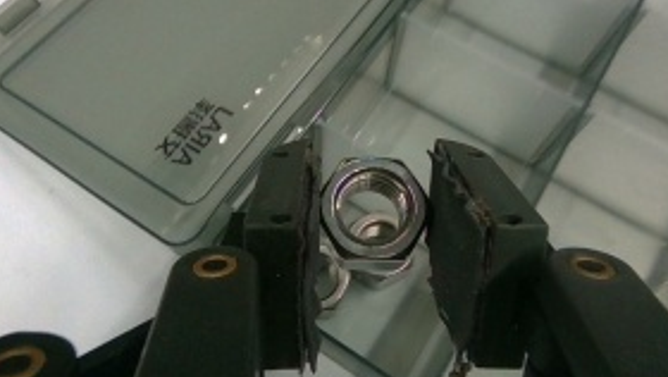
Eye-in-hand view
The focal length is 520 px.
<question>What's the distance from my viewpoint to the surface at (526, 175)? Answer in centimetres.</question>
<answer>18.9 centimetres</answer>
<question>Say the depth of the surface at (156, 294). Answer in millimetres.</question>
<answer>170 millimetres</answer>
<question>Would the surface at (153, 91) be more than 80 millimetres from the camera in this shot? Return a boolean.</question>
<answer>True</answer>
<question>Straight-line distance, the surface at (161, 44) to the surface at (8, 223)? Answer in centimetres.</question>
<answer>8.7 centimetres</answer>
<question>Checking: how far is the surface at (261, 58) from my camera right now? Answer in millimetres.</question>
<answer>204 millimetres</answer>
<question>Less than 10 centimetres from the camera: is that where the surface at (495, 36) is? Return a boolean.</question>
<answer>False</answer>
